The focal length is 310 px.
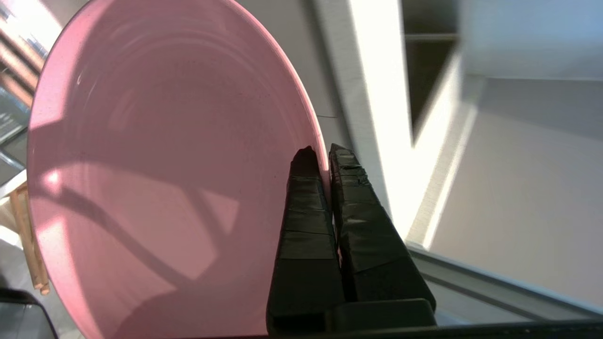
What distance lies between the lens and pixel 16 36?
0.35 meters

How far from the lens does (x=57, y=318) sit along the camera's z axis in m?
0.67

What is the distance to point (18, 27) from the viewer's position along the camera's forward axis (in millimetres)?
350

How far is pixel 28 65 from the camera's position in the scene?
0.36m

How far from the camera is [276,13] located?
34.8cm

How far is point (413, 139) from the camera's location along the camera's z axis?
0.56 metres
